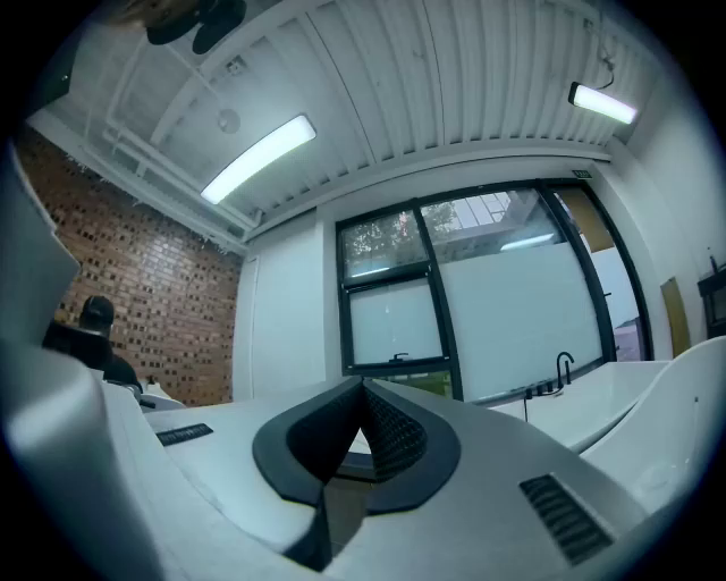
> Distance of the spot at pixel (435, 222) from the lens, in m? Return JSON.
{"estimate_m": 1.94}
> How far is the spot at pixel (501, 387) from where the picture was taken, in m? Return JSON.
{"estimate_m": 1.24}
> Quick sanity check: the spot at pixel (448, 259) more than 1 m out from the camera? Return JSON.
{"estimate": true}
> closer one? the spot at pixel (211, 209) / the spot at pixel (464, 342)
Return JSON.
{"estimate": "spot at pixel (464, 342)"}
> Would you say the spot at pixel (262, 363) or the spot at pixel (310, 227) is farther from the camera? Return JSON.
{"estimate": "spot at pixel (310, 227)"}
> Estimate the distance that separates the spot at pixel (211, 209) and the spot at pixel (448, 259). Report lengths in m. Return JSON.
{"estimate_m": 3.16}
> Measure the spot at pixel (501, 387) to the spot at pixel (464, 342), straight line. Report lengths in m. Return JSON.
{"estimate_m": 0.60}
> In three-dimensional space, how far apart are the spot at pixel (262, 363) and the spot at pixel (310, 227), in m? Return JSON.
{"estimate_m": 1.83}
